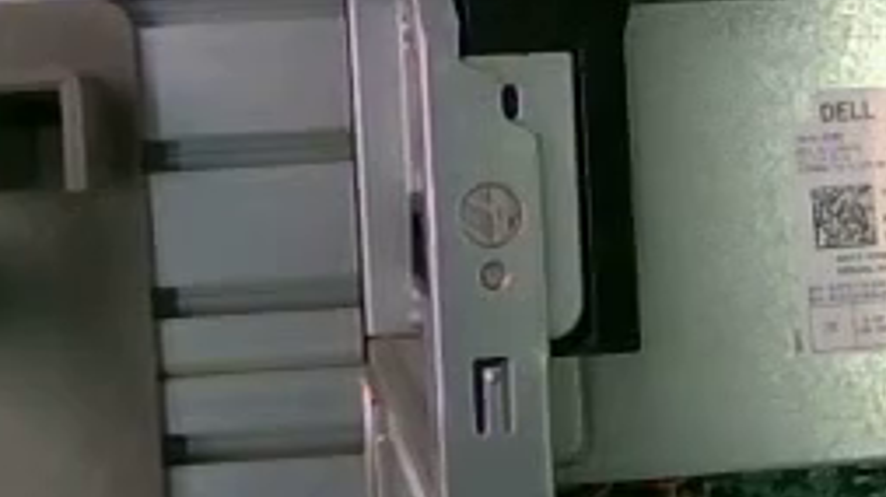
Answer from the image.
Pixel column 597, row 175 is 168 mm above the work surface.
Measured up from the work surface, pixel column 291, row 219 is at 0 mm.
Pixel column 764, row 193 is 156 mm above the work surface.
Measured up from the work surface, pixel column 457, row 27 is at 169 mm.
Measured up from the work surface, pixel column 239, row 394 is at 0 mm.
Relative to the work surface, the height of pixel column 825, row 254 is 156 mm.
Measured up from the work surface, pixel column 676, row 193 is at 156 mm.
